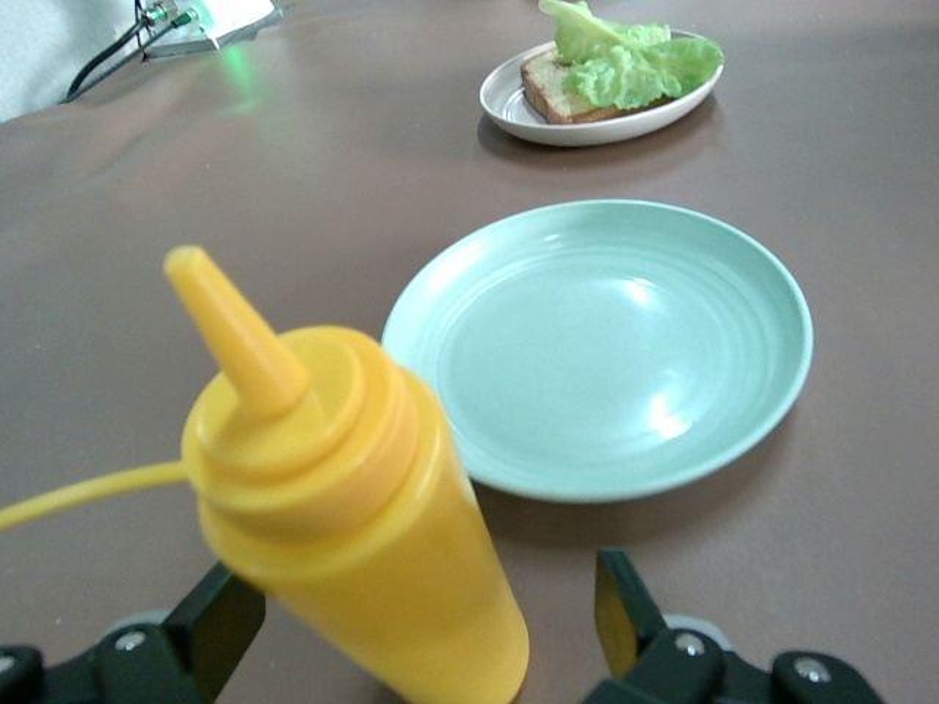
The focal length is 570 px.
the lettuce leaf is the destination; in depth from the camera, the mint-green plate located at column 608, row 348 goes farther
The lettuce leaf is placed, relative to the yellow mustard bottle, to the right in this shot.
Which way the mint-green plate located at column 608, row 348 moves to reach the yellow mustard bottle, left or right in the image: left.
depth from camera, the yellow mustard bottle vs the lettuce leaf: closer
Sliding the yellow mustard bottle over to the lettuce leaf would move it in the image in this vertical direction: up.
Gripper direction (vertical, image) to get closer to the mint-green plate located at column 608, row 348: up.
